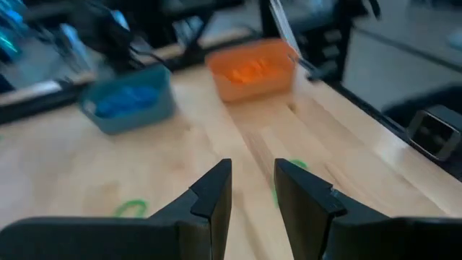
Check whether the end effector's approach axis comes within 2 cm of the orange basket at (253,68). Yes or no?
No
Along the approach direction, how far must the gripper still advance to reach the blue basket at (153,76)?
Roughly 36.5 cm
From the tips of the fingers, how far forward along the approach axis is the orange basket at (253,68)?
Roughly 34.5 cm
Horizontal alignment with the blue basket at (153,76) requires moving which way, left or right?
Left
